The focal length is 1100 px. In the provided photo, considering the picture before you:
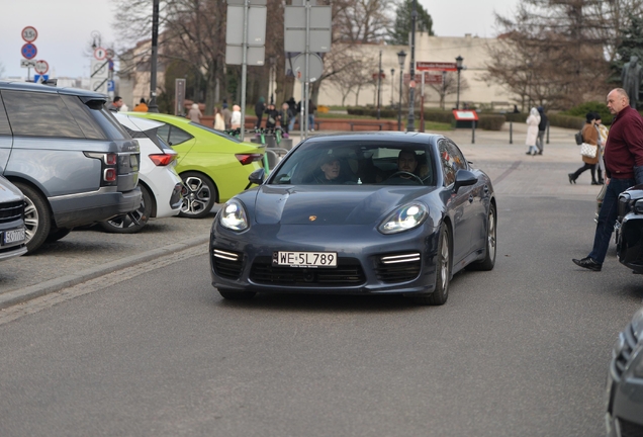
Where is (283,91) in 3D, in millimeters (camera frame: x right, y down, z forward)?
(-2217, -7420, 64375)

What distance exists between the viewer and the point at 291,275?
819 cm

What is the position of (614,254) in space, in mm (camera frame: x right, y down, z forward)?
(3448, 423, 12969)

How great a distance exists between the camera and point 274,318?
799 cm

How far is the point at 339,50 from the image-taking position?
65.0 m

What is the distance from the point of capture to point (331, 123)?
58.1 m

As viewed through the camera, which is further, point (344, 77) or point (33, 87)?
point (344, 77)

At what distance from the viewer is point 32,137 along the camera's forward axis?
11.1m

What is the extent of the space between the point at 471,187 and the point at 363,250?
2.53 m

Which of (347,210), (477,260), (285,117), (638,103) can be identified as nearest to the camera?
(347,210)

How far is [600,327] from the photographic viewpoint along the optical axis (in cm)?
778

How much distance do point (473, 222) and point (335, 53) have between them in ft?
179

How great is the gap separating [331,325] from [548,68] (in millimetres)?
70603

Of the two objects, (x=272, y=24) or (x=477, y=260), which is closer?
(x=477, y=260)

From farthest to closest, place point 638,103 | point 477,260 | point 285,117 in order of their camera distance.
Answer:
point 638,103
point 285,117
point 477,260

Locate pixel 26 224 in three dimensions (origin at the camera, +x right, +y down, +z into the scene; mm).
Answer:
(-2957, 56, 11047)

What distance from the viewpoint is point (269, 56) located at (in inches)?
2250

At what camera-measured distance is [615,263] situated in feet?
39.3

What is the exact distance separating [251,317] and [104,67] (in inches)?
985

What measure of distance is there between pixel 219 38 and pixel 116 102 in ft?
85.2

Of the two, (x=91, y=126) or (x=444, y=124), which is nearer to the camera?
(x=91, y=126)

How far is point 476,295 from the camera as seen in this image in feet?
30.4

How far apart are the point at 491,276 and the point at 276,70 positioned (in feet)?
164
